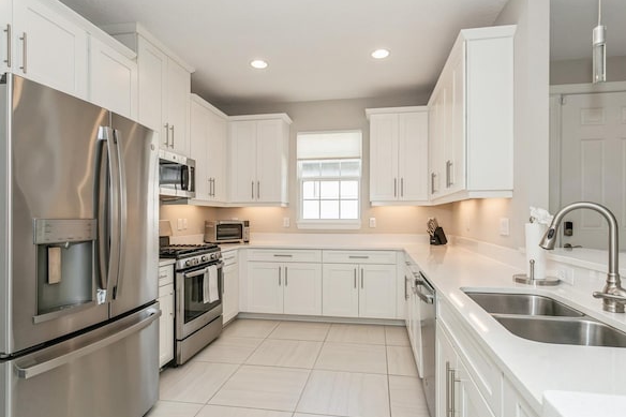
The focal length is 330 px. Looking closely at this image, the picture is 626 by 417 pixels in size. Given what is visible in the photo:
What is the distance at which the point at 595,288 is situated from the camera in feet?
4.63

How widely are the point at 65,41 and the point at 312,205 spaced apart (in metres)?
2.98

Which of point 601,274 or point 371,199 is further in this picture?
point 371,199

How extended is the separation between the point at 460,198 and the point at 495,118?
0.62 m

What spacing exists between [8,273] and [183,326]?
156cm

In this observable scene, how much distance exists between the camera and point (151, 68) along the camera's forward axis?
110 inches

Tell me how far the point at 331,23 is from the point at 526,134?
165 cm

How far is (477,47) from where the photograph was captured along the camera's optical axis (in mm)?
2240

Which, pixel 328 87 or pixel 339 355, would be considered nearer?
pixel 339 355

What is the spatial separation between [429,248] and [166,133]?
287cm

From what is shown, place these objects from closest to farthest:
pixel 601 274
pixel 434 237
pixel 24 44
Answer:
pixel 601 274
pixel 24 44
pixel 434 237

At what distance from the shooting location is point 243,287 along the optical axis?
3920 millimetres

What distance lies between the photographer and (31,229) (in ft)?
4.52

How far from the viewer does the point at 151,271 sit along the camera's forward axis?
2.09 metres

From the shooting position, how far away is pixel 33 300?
1381mm

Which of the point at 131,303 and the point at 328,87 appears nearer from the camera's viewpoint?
the point at 131,303

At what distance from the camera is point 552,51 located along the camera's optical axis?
3.02 metres

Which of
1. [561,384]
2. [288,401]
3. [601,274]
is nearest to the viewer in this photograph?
[561,384]

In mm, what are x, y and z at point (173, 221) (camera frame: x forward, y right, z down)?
(3596, -1497, 142)

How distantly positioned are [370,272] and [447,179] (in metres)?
1.44

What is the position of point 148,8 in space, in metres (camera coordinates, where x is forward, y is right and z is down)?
(2.46, -1.18, -1.45)

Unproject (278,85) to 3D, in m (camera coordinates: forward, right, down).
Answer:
(3.90, -0.40, -1.44)

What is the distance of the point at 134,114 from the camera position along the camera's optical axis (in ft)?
8.48
